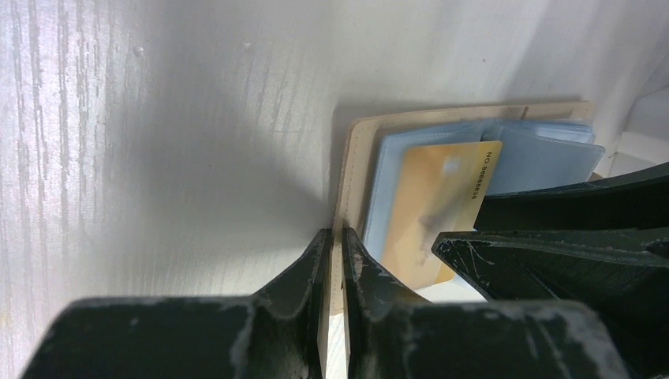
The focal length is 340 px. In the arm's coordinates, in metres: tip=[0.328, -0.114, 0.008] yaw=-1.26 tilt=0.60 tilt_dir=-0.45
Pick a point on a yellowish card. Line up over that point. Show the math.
Yellowish card: pixel (446, 170)
Where the gripper would land: (334, 231)
Gap right in the image ≈ 0.051 m
Gap up in the image ≈ 0.024 m
Image right, in the arm's axes = (cos(yaw), sin(yaw)) = (cos(-1.26), sin(-1.26)) = (0.306, -0.952)
Image up, in the arm's axes = (-sin(yaw), cos(yaw)) = (0.952, 0.306)
Move = gap right * image right + gap up * image up = 0.051 * (0.306, -0.952) + 0.024 * (0.952, 0.306) = (0.038, -0.041) m
New position = tip + move = (0.328, -0.114) + (0.038, -0.041) = (0.366, -0.155) m
Length of the move = sqrt(0.038^2 + (-0.041)^2) = 0.056 m
Already lined up (within 0.02 m)? 0.056 >= 0.02, so no
